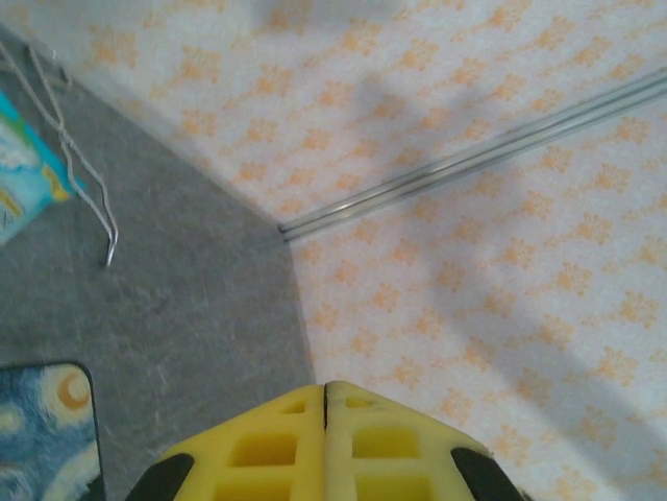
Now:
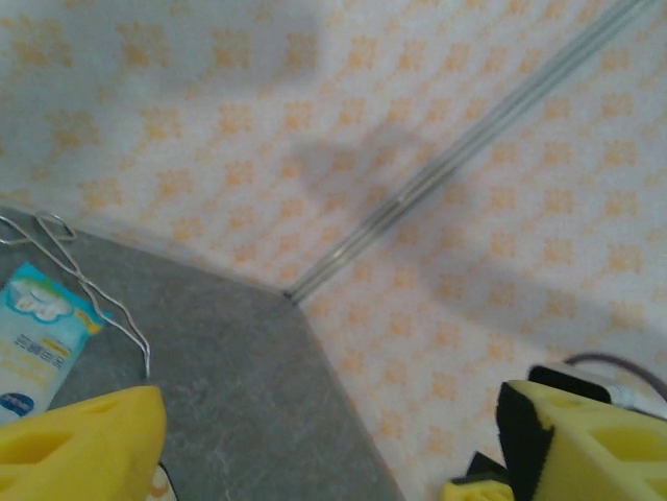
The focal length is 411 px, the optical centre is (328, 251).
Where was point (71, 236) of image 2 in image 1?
[65, 83]
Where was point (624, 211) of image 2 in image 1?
[658, 262]
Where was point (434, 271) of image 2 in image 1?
[438, 256]
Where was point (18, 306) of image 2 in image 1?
out of view
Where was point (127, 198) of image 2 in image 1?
[142, 64]
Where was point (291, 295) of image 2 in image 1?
[285, 231]
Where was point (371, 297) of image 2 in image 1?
[365, 261]
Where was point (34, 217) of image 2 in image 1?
[27, 45]
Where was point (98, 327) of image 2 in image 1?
[66, 195]
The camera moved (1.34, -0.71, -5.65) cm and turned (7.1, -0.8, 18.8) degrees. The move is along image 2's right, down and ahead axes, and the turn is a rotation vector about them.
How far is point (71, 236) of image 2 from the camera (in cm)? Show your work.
In image 1: (65, 83)
Lens distortion: small
Without the rotation = (65, 83) rotated by (-7.1, 0.8, -18.8) degrees = (50, 228)
Disparity in x = 50 - 71 = -21 px
Pixels from centre = 50 - 328 = -278 px
Depth = (focal length × move right - pixels from centre × move ahead) / disparity = (411 × 1.34 - (-278) × (-5.65)) / (-21) = (550.74 - 1570.7) / (-21) = -1019.96 / (-21) = 48.6 cm
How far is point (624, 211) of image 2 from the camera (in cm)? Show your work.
In image 1: (658, 262)
Lens distortion: small
Without the rotation = (658, 262) rotated by (-7.1, 0.8, -18.8) degrees = (660, 204)
Disparity in x = 660 - 624 = 36 px
Pixels from centre = 660 - 328 = 332 px
Depth = (focal length × move right - pixels from centre × move ahead) / disparity = (411 × 1.34 - 332 × (-5.65)) / 36 = (550.74 - (-1875.8)) / 36 = 2426.54 / 36 = 67.4 cm
